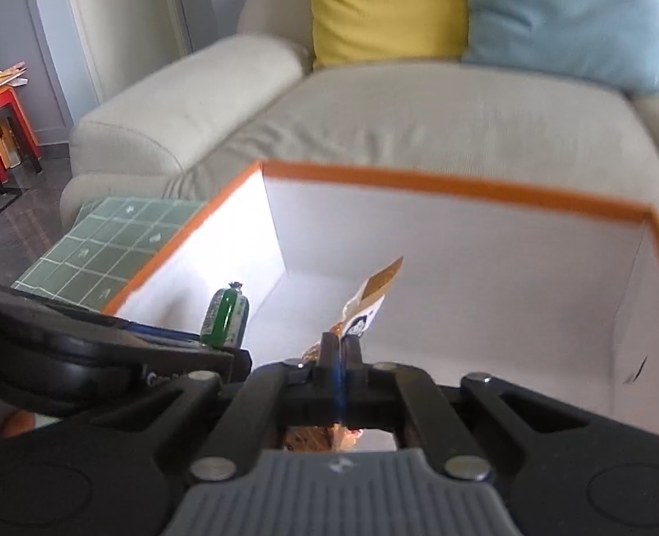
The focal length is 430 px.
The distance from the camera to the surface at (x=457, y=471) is 0.06 meters.
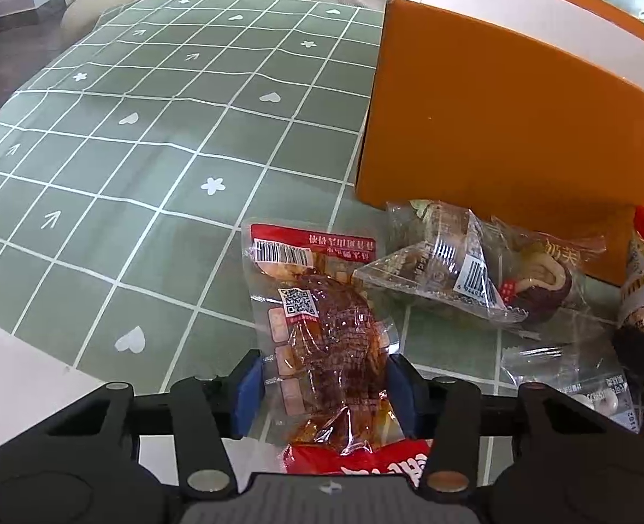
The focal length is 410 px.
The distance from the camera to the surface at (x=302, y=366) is 0.14 meters.
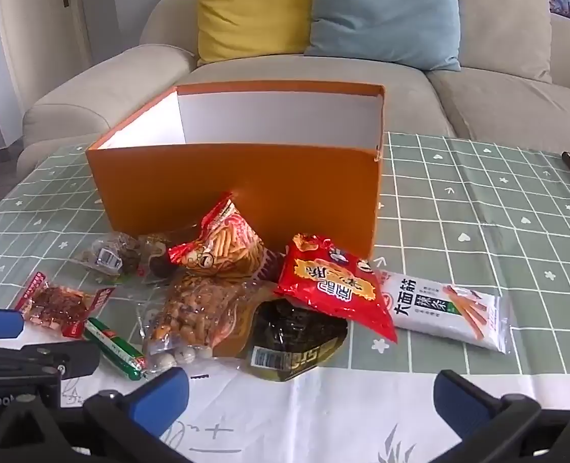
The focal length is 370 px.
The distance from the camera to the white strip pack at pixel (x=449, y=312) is 0.29 meters.
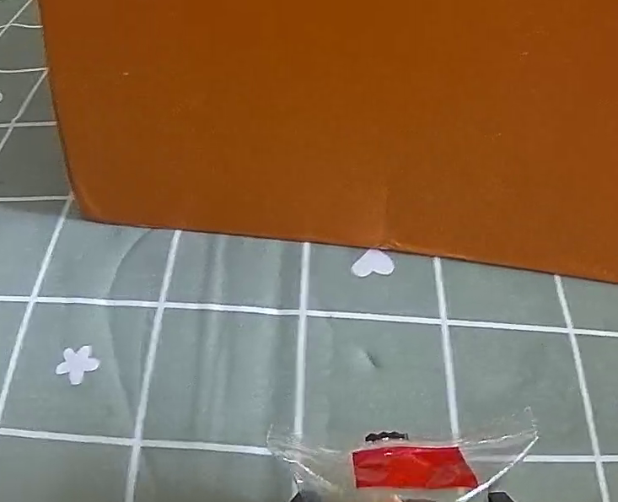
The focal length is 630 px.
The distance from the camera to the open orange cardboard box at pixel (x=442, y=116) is 0.18 meters.
